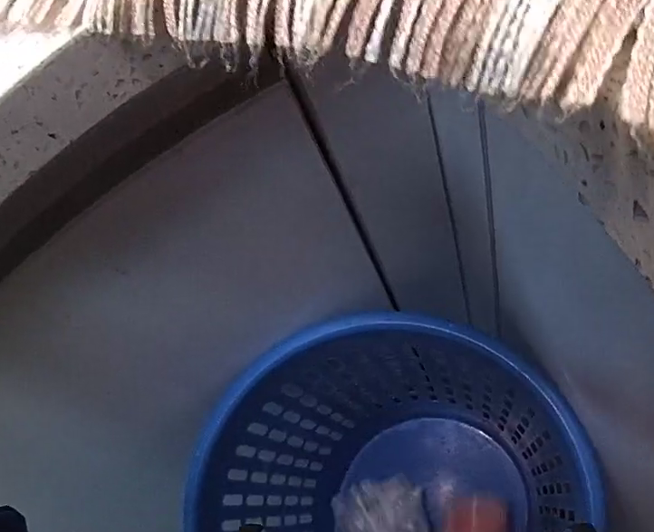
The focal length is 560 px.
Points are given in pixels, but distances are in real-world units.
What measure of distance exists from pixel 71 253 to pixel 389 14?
176mm

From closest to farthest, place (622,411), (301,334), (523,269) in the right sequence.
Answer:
(622,411)
(523,269)
(301,334)

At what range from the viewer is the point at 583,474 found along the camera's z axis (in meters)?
0.26

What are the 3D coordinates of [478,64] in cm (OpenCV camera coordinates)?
(2.2, -3.2, 8.1)

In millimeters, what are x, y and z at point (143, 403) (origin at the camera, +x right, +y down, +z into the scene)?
(-114, 79, 323)

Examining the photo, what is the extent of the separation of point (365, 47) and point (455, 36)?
0.050 feet

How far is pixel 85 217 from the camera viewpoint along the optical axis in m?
0.21

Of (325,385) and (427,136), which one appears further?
(325,385)

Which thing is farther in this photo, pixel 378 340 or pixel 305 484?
pixel 305 484

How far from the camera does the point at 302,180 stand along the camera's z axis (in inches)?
9.80

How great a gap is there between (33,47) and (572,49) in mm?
147

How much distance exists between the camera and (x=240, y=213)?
0.812 ft

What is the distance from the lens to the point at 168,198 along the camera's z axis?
0.22 metres

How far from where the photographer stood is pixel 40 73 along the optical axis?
139 mm

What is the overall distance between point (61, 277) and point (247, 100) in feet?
0.35

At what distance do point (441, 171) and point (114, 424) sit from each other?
24.3 centimetres

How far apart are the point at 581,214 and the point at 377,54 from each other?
0.315 ft

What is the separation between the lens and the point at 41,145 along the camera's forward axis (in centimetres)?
15.5

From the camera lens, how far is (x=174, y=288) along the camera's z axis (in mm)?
264

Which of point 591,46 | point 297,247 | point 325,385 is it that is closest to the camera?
point 591,46

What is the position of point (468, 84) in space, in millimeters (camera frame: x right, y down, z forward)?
(21, -30, 84)

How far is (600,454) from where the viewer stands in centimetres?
25.4
